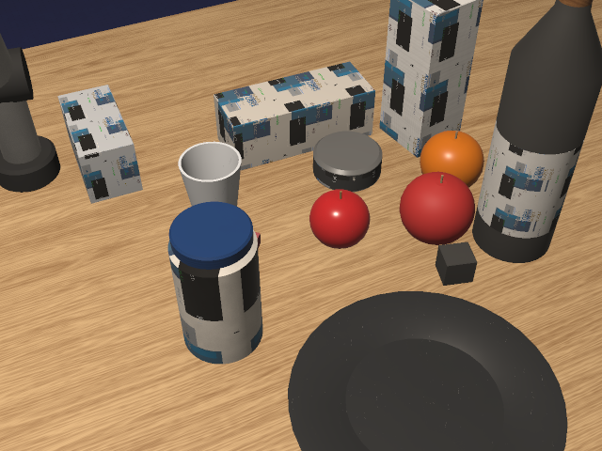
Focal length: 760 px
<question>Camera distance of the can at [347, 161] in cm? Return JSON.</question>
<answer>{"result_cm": 92}</answer>
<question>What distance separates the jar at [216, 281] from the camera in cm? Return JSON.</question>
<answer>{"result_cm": 66}</answer>
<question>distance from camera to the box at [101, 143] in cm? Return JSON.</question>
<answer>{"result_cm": 88}</answer>
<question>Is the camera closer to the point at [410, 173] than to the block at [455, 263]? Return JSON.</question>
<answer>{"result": false}</answer>
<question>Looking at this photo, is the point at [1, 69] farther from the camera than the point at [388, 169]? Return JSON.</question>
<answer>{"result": false}</answer>
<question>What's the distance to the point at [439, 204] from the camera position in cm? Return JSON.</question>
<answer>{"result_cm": 81}</answer>
